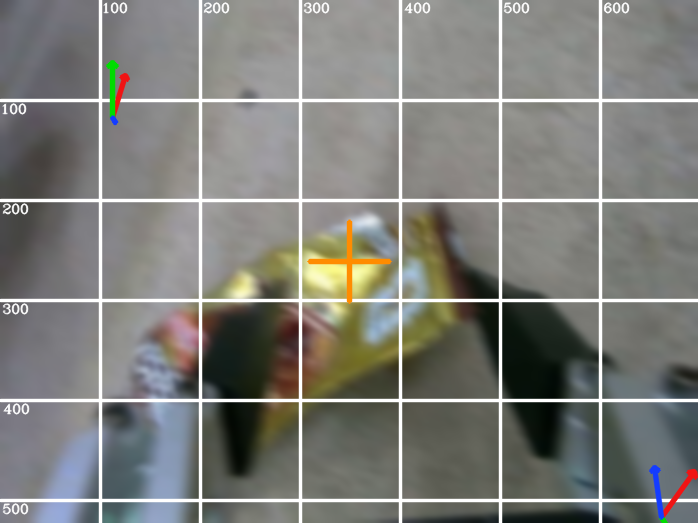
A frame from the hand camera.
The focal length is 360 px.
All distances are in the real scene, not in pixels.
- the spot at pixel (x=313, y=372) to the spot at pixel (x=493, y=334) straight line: 3 in
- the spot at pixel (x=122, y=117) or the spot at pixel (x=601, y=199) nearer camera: the spot at pixel (x=601, y=199)
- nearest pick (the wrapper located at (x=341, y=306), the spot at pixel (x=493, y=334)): the spot at pixel (x=493, y=334)
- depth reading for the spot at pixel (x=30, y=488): 10 in
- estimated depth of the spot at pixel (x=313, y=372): 6 in
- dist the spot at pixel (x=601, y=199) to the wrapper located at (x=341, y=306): 4 in
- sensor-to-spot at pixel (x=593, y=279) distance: 5 in
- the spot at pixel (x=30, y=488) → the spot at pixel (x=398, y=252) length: 11 in
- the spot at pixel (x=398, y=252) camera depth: 6 in
